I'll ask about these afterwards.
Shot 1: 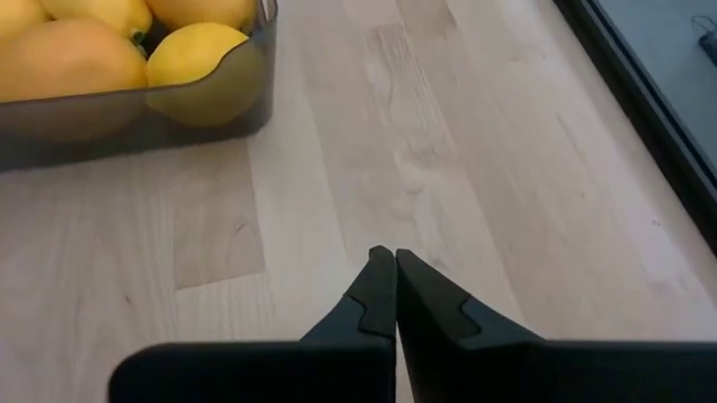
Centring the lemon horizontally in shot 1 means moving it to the right.
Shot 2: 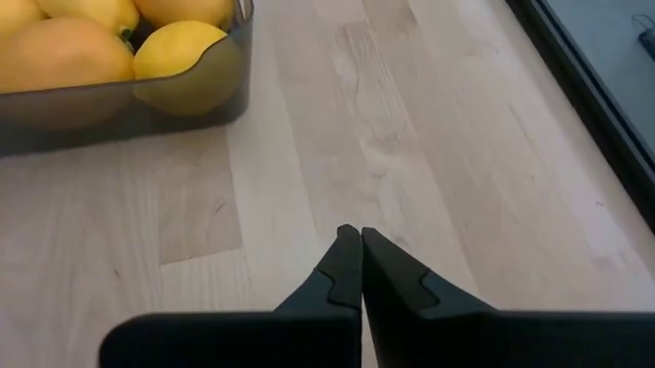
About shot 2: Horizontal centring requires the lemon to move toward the right.
